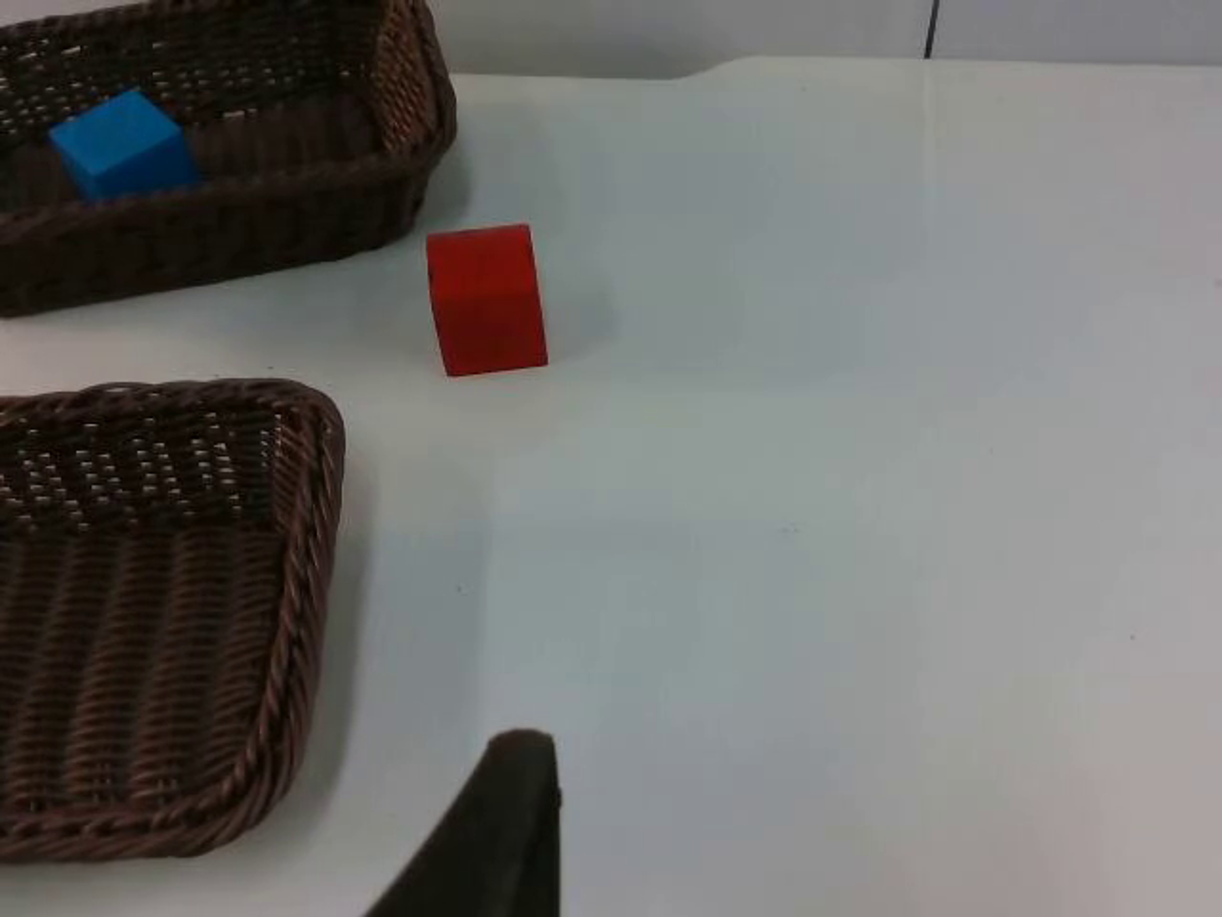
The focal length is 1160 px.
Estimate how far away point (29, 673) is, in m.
0.45
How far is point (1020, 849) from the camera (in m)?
0.40
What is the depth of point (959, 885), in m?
0.39
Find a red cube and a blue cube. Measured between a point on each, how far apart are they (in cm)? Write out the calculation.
Red cube: at (484, 300), depth ≈ 52.4 cm
Blue cube: at (121, 144), depth ≈ 57.4 cm
Offset across the image ≈ 20.0 cm
Depth offset = 57.4 - 52.4 = 5.0 cm
Straight-line distance = √(offset across the image² + depth offset²) = √(20.0² + 5.0²) = 20.6 cm
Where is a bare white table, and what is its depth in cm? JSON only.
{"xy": [858, 478], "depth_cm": 50.4}
